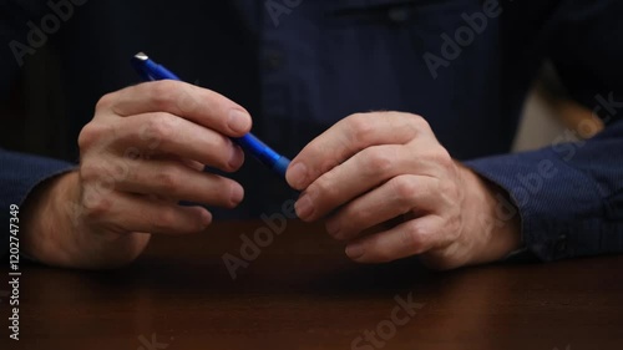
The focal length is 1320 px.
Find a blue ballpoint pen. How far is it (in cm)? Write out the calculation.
Position in the image: (243, 141)
Opposite edges: (135, 56), (285, 170)
Apparent span = sqrt((285 - 135)^2 + (170 - 56)^2) = 188 px
Actual span ≈ 11.5 cm
Depth = focal length * actual span / apparent span = 1320 * 11.5 / 188 = 80.7 cm
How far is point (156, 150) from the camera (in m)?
0.790
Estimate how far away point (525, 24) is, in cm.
118.1
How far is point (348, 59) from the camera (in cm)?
110.4
